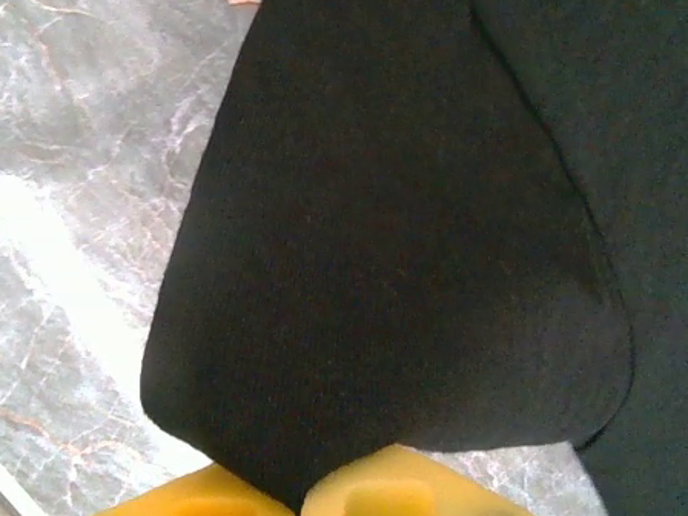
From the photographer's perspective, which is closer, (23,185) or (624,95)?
(23,185)

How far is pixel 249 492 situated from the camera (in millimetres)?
73

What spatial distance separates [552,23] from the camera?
191 millimetres

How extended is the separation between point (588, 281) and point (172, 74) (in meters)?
0.16

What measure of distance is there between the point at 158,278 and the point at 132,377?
3.9 cm

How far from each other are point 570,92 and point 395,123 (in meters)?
0.06

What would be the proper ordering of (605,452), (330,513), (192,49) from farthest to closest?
(605,452) → (192,49) → (330,513)

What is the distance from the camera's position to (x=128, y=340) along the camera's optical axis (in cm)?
20.2

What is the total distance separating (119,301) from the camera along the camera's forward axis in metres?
0.20

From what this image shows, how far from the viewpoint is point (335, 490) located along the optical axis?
0.239 ft

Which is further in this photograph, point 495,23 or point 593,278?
point 593,278

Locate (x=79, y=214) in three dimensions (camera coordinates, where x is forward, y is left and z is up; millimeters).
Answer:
(183, 83, 14)

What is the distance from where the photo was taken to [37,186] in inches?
6.96

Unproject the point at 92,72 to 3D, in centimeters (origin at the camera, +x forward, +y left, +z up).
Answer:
(16.9, 7.3, 5.4)

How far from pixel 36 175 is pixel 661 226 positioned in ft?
0.69

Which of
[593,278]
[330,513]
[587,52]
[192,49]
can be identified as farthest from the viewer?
[593,278]

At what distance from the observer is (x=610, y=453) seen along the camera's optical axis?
10.45 inches

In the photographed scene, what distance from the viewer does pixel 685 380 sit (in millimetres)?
252

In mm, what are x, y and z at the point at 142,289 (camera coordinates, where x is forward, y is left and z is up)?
(196, 67, -10)

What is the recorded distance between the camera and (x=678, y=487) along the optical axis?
0.28m

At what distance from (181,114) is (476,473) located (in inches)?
7.27
